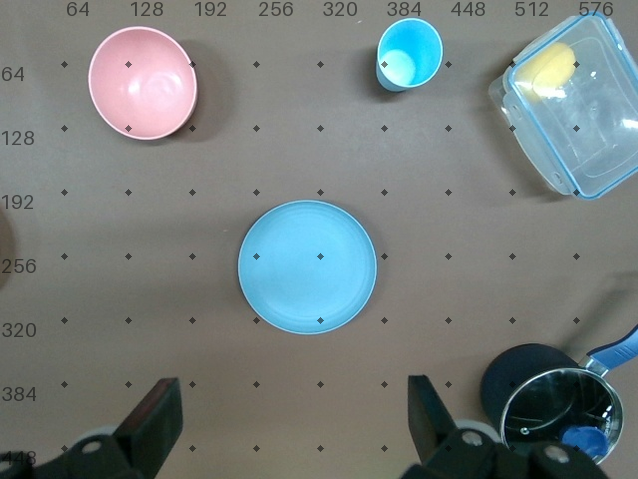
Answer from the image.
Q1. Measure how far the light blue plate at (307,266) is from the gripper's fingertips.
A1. I'd put it at 421 mm.

